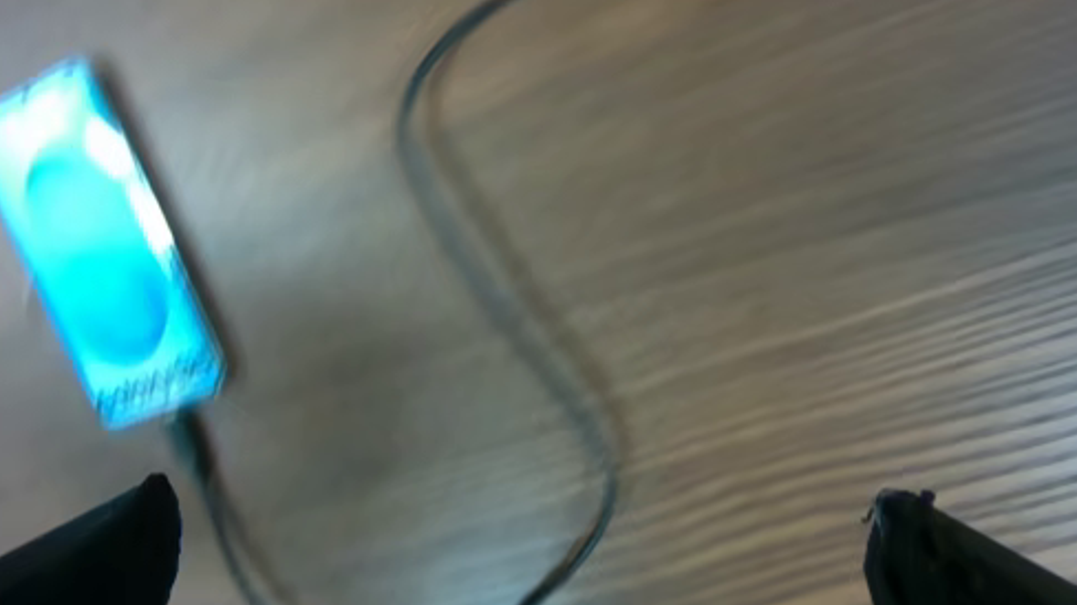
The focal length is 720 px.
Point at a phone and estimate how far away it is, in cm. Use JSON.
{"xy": [49, 140], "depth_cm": 29.4}
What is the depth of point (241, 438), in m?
0.310
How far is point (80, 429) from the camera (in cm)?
32.4
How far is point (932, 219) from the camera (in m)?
0.247
